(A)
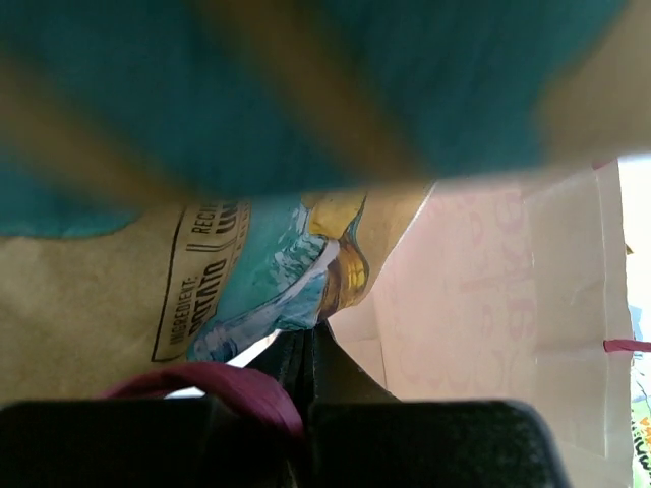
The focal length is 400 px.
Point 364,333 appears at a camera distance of 376 mm.
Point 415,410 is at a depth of 33 mm.
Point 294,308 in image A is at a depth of 109 mm.
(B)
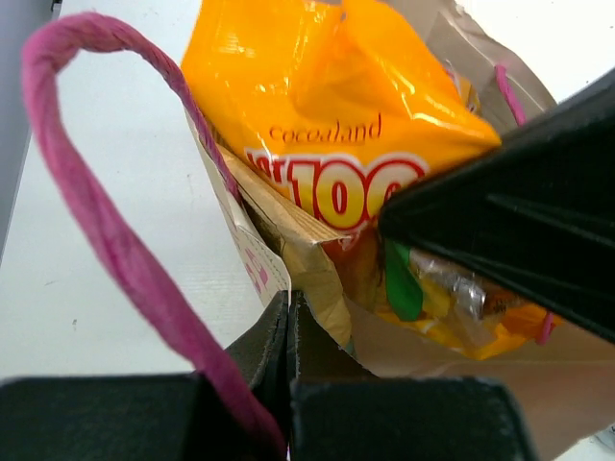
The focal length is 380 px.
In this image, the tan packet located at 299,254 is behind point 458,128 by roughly 28 mm.
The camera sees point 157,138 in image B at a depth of 422 mm.
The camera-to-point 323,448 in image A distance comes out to 31 mm.
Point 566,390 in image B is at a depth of 181 mm.
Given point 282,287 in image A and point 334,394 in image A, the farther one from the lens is point 282,287 in image A.
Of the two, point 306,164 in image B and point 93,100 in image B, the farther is point 93,100 in image B.
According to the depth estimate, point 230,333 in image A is 103 mm from the camera.
